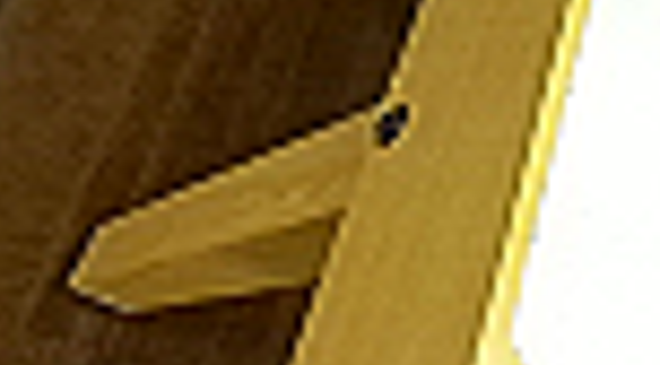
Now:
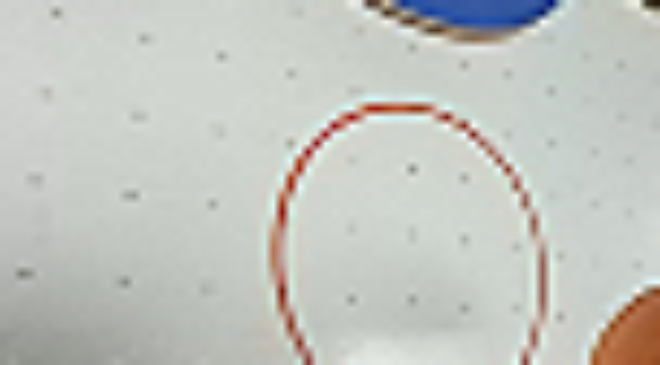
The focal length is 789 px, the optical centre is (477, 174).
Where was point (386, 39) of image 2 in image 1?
out of view
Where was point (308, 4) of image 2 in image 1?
out of view
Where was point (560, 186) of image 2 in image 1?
out of view
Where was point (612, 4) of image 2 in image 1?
out of view
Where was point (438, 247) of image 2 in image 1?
out of view
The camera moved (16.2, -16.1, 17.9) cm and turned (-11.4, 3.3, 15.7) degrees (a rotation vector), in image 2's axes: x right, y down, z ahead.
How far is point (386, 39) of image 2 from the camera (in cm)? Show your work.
In image 1: out of view, so can't triangulate
Depth ≈ 31.0 cm
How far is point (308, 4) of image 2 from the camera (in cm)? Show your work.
In image 1: out of view, so can't triangulate
Depth ≈ 29.0 cm
